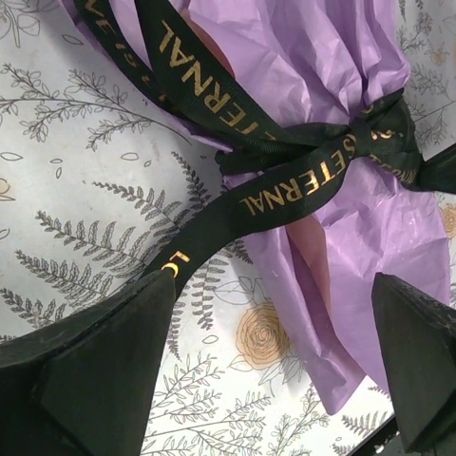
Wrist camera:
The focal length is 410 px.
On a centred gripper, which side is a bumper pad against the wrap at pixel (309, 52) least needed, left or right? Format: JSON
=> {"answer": "left"}
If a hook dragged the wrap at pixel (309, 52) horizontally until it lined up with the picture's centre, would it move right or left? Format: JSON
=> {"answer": "left"}
